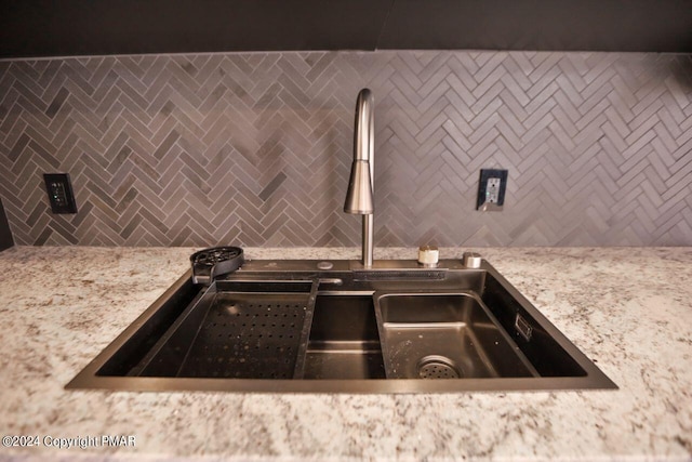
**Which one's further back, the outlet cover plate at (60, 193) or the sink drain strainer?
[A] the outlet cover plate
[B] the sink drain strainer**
A

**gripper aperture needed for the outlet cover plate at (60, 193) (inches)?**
3 inches

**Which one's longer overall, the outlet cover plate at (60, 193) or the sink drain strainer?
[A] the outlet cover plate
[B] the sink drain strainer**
A

